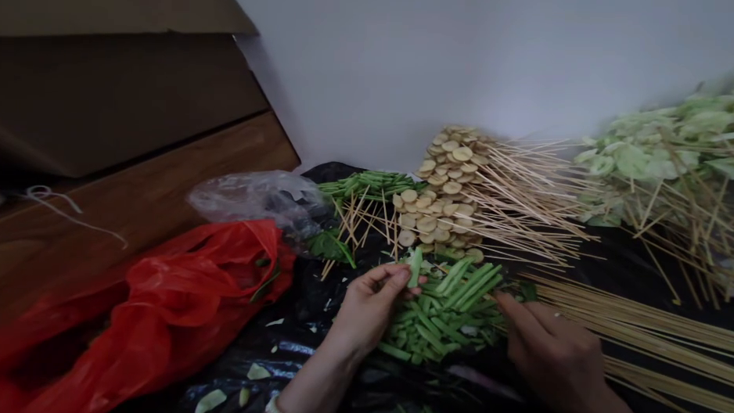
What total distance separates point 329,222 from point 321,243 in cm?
7.4

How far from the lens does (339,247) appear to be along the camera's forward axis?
433 millimetres

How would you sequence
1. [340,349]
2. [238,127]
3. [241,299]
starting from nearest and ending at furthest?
[340,349], [241,299], [238,127]

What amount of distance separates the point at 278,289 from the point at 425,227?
0.800 ft

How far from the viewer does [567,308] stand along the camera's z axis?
298 millimetres

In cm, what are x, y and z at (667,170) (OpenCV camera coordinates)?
(44.5, -7.0, 26.9)

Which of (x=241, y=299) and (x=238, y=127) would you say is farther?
(x=238, y=127)

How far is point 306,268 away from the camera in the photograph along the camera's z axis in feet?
1.469

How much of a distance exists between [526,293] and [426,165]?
31.1 cm

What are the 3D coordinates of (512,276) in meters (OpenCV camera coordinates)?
(0.229, 0.147, 0.352)

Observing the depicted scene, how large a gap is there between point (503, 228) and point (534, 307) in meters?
0.164

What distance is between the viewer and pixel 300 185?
19.20 inches

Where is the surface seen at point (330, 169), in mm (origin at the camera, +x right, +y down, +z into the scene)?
(-87, -128, 669)

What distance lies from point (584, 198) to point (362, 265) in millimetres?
460

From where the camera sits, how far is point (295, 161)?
0.763 metres

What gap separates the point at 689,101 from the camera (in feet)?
0.808

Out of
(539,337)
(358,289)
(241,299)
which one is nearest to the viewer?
(539,337)

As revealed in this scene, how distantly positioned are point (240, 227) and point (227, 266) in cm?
7.1

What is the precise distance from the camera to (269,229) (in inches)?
16.36

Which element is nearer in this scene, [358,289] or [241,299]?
[358,289]

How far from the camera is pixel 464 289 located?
10.00 inches

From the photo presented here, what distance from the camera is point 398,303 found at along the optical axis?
1.112ft

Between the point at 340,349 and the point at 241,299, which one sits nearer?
the point at 340,349
